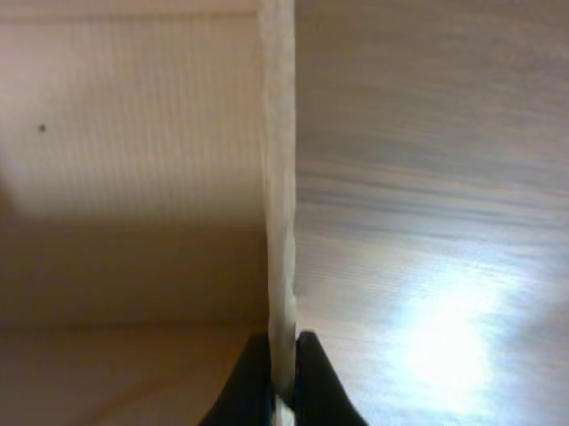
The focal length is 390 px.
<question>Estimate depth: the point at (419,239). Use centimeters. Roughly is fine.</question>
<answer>It's 18 centimeters away.</answer>
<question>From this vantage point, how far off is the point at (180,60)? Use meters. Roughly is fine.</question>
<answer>It's 0.15 meters away.</answer>
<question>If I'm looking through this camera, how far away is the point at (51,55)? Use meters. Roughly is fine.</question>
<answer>0.15 meters, roughly.</answer>
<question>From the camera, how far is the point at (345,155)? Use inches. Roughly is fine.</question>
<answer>Maybe 7 inches.</answer>
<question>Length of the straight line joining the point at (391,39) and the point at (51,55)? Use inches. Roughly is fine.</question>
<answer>About 5 inches.</answer>
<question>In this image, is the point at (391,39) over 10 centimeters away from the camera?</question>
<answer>yep</answer>
